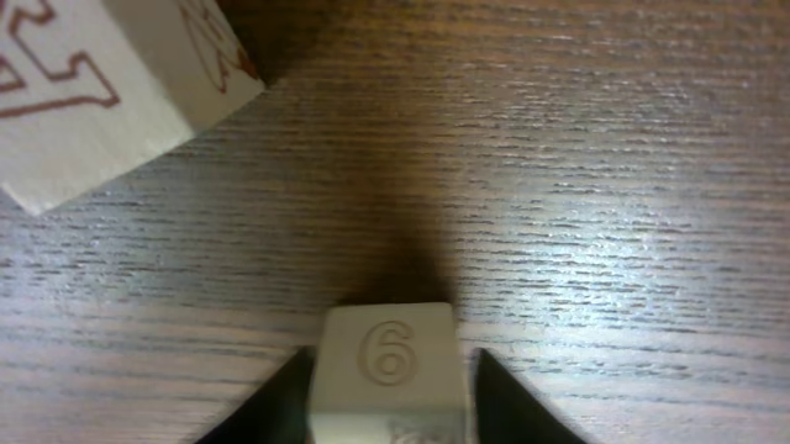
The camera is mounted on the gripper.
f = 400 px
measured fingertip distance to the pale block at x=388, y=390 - 2 cm
